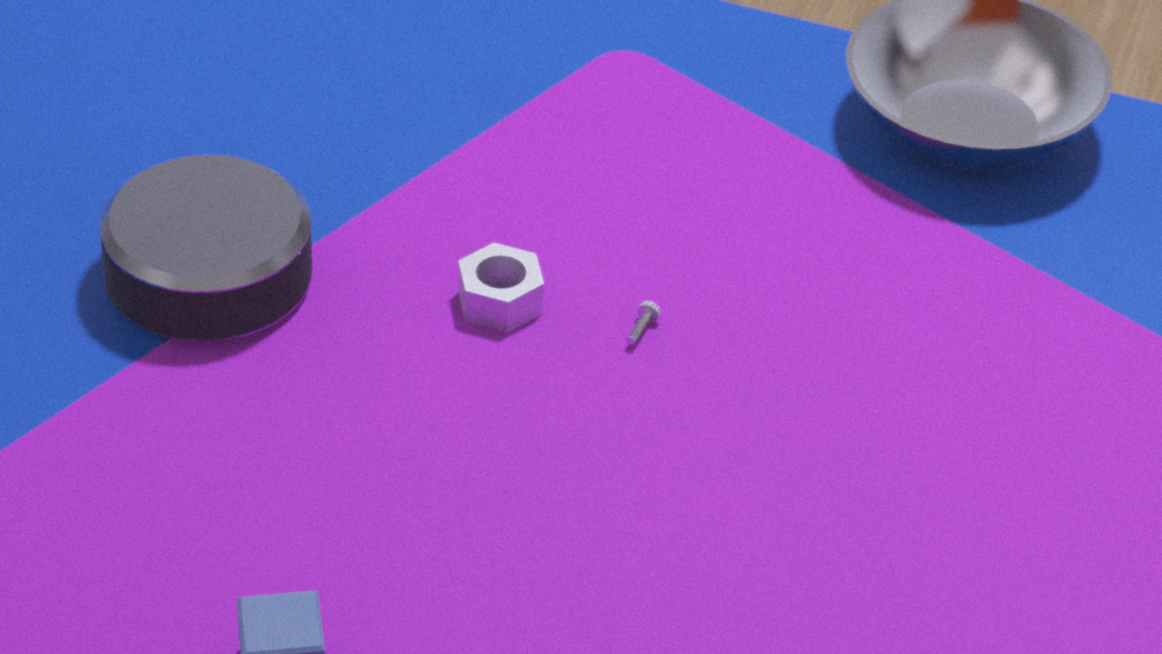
Length of the straight line joining point <191, 172> and the can located at <207, 248>?
4.9 centimetres
the depth at the bowl located at <978, 79>?
130.3 centimetres
Say how far point <959, 477> is from the nut located at <504, 274>.
20.7 centimetres
What distance is the bolt located at <646, 317> from the camera at?
117.1 centimetres
Depth to point <959, 477>, please.
111.8 centimetres
Estimate the distance from the camera to point <191, 172>.
118.4 centimetres
What's the camera depth reading for the can located at <207, 248>?
114.8 centimetres
